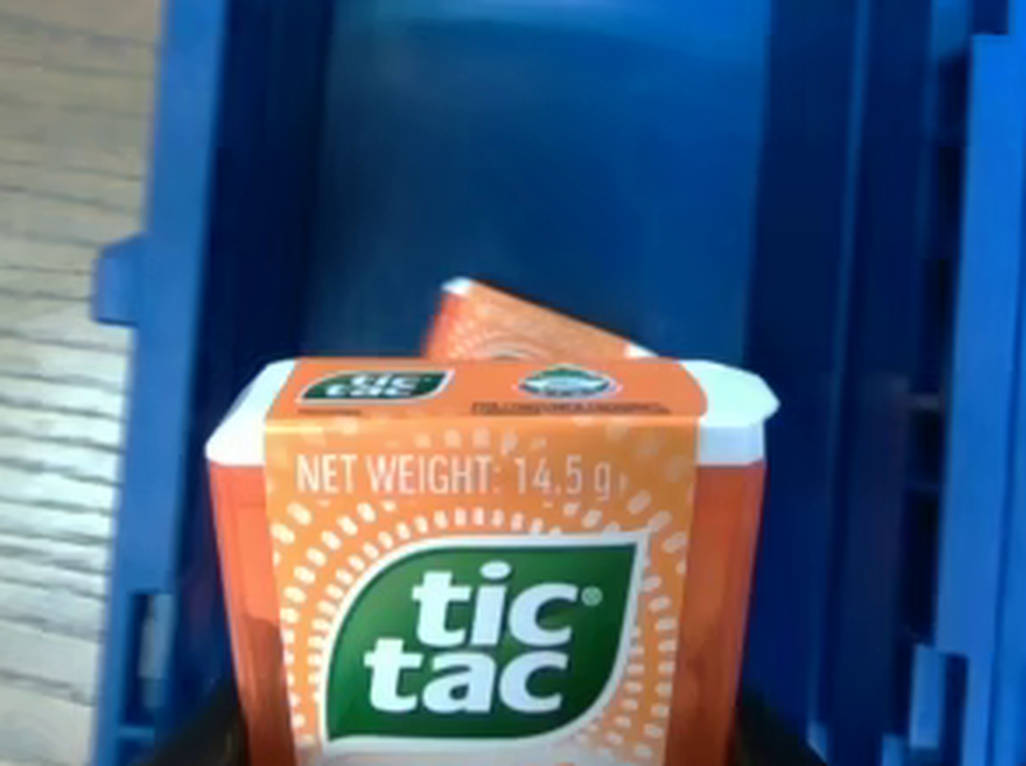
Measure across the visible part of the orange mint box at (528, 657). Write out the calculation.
Actual span ≈ 3.4 cm
Edge pixels: (236, 657), (737, 657)
Span in pixels = 737 − 236 = 501 px
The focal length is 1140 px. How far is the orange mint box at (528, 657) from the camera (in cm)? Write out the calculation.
Depth = focal length × actual span / span in pixels = 1140 × 3.4 / 501 = 7.7 cm
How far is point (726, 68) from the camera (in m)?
0.21
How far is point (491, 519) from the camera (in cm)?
7.4
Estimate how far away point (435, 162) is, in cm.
21.0
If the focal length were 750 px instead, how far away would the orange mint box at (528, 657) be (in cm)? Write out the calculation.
Depth = focal length × actual span / span in pixels = 750 × 3.4 / 501 = 5.1 cm
